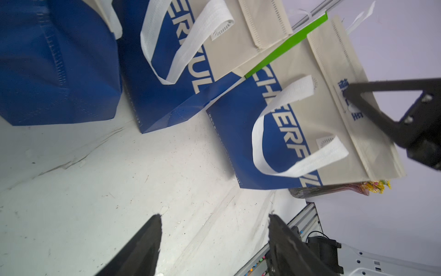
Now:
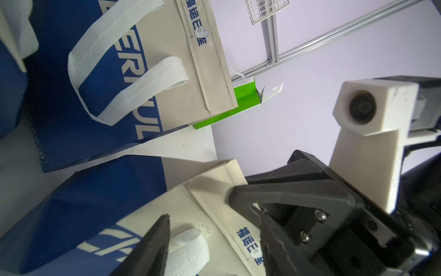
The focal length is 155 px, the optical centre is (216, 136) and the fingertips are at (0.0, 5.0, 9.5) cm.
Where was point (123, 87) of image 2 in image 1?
[178, 47]
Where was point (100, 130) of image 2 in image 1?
[169, 93]
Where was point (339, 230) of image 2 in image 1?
out of view
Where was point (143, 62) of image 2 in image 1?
[192, 20]
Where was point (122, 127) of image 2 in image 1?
[182, 84]
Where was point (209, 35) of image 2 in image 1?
out of view
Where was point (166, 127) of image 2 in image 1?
[217, 77]
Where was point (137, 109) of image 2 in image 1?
[191, 65]
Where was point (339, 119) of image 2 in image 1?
out of view
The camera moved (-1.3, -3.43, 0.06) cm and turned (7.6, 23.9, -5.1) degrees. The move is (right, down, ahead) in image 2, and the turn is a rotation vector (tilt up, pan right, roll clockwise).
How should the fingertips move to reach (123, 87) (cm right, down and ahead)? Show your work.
In image 1: (178, 47)
Lens distortion: small, but non-square pixels can throw off triangulation
Depth ≈ 17.7 cm
Right of the camera ≈ -10.6 cm
Down from the camera ≈ -5.2 cm
From the fingertips = (right, down, depth) - fingertips = (-10.6, -5.2, 17.7) - (0.0, 5.0, 9.5) = (-10.6, -10.2, 8.2) cm
Between the fingers? no
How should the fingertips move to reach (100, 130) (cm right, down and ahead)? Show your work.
In image 1: (169, 93)
Lens distortion: small, but non-square pixels can throw off triangulation
Depth ≈ 17.7 cm
Right of the camera = (x - centre x) × depth / focal length = (100 - 216) × 17.7 / 155 = -13.2 cm
Down from the camera = (y - centre y) × depth / focal length = (130 - 136) × 17.7 / 155 = -0.7 cm
From the fingertips = (right, down, depth) - fingertips = (-13.2, -0.7, 17.7) - (0.0, 5.0, 9.5) = (-13.2, -5.7, 8.2) cm
Between the fingers? no
